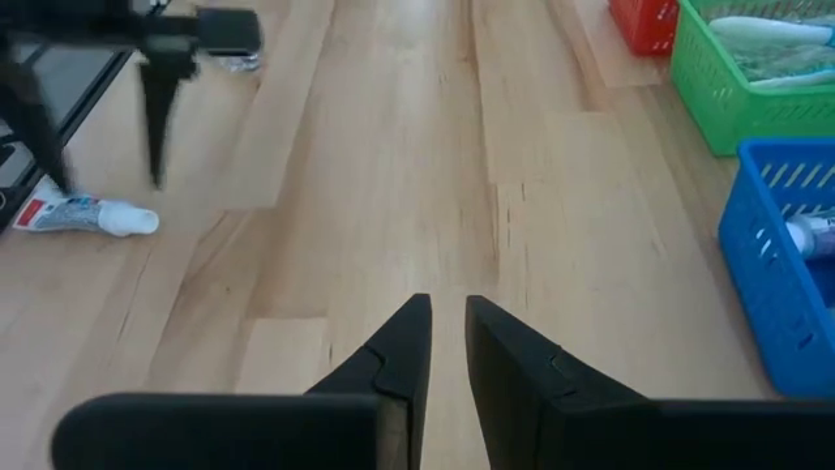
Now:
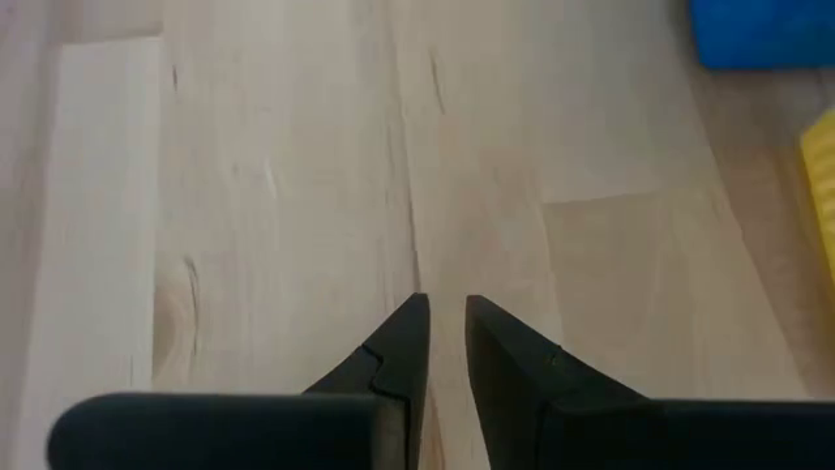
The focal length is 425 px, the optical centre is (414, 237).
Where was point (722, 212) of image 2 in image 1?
out of view
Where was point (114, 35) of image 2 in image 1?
[291, 310]
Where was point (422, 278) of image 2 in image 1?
out of view
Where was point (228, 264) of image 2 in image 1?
out of view
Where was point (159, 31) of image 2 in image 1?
[324, 311]
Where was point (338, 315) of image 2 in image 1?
out of view
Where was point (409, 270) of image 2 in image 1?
out of view
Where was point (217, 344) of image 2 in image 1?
out of view
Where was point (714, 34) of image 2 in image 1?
[781, 369]
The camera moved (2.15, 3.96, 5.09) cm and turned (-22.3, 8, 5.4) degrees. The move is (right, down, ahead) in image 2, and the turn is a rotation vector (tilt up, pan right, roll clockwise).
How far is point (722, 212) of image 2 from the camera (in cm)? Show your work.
Match in image 1: out of view, so can't triangulate
Estimated depth ≈ 14.9 cm
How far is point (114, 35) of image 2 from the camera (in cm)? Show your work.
Match in image 1: (291, 310)
Lens distortion: small
Corrected for the turn = (291, 310) rotated by (22.3, -8, -5.4) degrees = (222, 157)
Disparity in y = 157 - 35 = 122 px
Pixels from centre = 157 - 237 = -80 px
Depth = (focal length * move down - pixels from centre * move ahead) / disparity = (425 * 3.96 - (-80) * 5.09) / 122 = (1683 - (-407.2)) / 122 = 2090.2 / 122 = 17.1 cm
